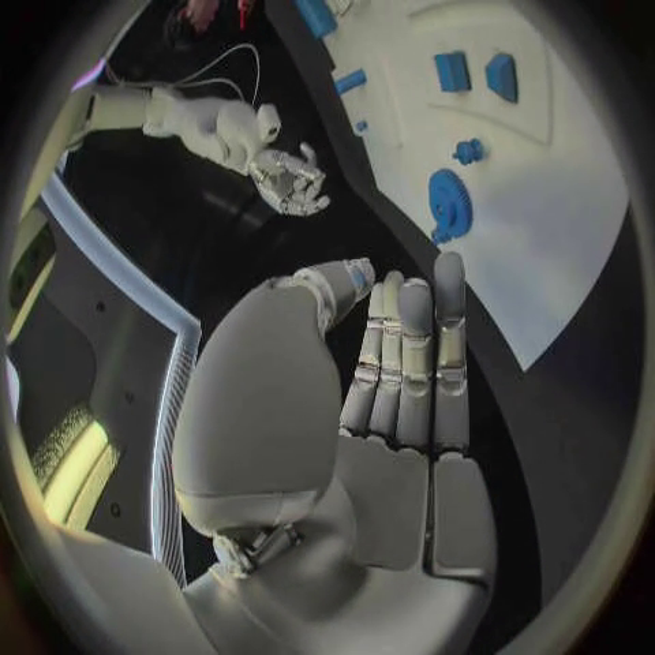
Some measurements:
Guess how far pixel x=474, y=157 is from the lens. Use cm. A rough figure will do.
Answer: The camera is 8 cm from pixel x=474, y=157.
